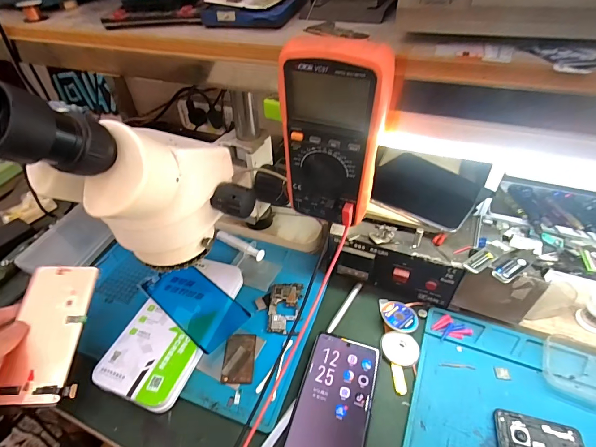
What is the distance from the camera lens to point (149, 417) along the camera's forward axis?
0.354 m

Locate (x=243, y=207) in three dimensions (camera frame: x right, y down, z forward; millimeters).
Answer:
(-52, -15, 321)

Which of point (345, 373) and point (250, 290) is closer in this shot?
point (345, 373)

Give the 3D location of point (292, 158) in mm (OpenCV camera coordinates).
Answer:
(-6, -63, 338)

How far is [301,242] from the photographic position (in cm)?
52.6

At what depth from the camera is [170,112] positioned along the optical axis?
76.6cm

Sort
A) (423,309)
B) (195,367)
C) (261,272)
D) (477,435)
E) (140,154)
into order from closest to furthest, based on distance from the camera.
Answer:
(140,154), (477,435), (195,367), (423,309), (261,272)

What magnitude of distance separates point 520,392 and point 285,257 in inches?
12.65

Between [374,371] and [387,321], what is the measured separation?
0.215 ft

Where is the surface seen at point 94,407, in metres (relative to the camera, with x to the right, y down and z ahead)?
(-0.226, 0.205, 0.363)

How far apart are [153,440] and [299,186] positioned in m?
0.302

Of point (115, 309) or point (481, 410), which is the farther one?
point (115, 309)

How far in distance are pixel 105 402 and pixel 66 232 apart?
13.16 inches

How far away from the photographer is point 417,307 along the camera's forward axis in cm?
44.7

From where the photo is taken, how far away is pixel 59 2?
464 millimetres

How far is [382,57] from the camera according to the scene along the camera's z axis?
256 mm

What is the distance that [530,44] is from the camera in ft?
0.924

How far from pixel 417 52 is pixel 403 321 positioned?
0.976ft

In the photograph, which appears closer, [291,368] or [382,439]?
[382,439]

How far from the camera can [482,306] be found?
1.425 feet

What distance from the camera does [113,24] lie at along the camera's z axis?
38.1 centimetres

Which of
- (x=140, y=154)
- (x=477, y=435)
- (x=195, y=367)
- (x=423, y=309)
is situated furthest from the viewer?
(x=423, y=309)

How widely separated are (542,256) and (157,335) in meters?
0.535
